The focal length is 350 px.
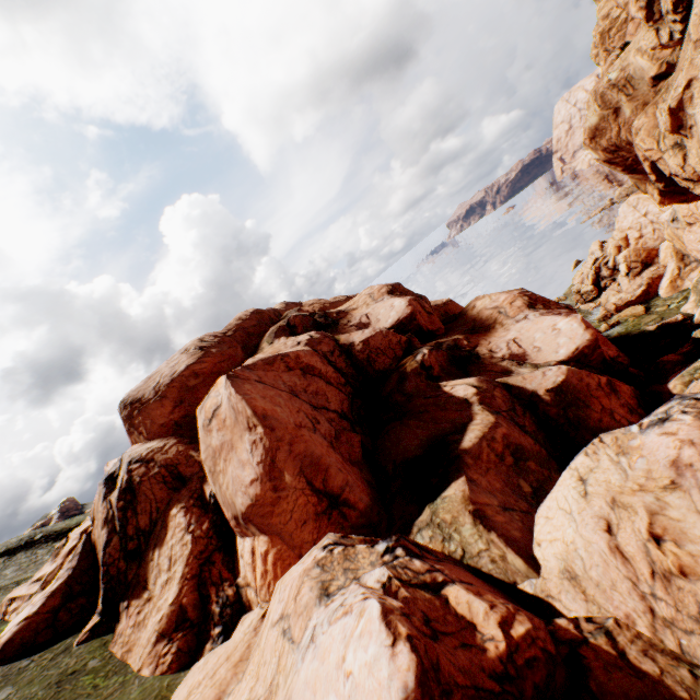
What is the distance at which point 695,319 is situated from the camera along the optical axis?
34.0 metres

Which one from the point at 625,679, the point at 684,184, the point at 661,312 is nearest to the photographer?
the point at 625,679

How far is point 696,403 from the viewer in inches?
448

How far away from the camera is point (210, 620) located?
70.1 feet

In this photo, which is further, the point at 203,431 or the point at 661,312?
the point at 661,312

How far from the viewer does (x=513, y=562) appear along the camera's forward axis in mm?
12062

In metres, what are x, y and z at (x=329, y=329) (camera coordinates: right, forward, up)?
(-2.22, 38.38, 2.22)

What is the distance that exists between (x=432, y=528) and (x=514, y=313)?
25055mm

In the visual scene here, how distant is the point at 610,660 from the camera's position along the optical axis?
27.2 ft

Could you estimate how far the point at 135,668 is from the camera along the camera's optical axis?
69.9 feet

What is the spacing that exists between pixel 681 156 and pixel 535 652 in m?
28.0

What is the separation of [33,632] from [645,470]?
4051 centimetres

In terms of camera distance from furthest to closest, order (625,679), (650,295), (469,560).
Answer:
(650,295), (469,560), (625,679)

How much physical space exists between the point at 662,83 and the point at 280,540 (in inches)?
1523

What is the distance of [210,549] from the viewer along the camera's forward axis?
23.5m

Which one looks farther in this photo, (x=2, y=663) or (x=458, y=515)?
(x=2, y=663)

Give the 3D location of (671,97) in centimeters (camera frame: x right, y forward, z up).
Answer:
(1735, 1892, 1363)

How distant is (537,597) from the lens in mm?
11297

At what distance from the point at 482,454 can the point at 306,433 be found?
9959 millimetres

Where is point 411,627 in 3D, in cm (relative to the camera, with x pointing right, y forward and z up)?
(131, 741, -587)

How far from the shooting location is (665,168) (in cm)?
2370

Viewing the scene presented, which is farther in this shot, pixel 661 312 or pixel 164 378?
pixel 661 312

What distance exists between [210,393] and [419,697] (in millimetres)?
20667
